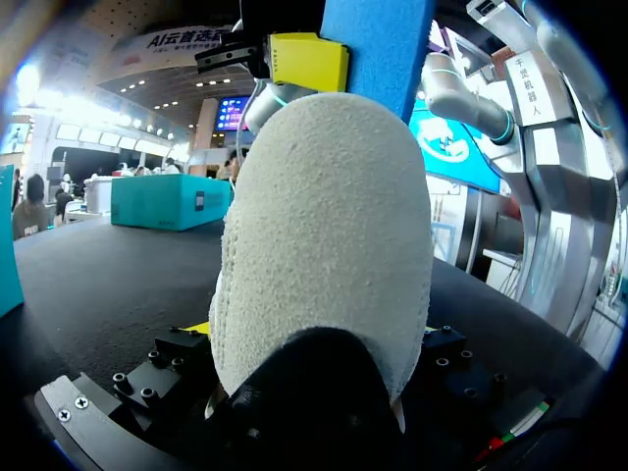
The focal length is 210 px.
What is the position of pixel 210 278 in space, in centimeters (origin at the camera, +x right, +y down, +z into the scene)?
(-12.1, 4.5, 22.4)

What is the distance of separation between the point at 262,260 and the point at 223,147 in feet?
22.501

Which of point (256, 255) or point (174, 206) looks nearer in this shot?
point (256, 255)

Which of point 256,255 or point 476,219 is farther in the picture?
point 476,219

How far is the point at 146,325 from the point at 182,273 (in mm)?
115

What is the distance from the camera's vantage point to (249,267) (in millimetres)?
51

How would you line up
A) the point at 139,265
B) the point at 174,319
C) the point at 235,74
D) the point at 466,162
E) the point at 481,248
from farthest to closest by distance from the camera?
the point at 235,74 > the point at 481,248 > the point at 466,162 > the point at 139,265 > the point at 174,319

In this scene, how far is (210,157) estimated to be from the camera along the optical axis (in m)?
5.410

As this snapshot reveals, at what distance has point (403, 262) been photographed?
0.163ft

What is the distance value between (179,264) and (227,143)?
6.728 m

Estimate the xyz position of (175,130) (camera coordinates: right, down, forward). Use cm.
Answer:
(-453.4, -362.3, 505.7)

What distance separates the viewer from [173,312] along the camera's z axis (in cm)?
14.1

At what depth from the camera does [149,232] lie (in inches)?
15.06

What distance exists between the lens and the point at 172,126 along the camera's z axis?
194.85 inches

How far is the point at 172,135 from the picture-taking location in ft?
16.542

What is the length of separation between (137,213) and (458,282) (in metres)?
0.741

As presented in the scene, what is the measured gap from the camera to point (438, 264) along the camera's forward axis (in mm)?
397

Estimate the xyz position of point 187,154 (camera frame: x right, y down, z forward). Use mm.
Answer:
(-3945, -2729, 5332)

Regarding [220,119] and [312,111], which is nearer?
[312,111]

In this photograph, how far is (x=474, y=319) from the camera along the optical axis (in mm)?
170

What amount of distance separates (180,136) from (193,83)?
6.140ft

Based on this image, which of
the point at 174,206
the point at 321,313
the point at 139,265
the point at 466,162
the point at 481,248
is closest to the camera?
the point at 321,313

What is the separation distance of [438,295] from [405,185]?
248mm
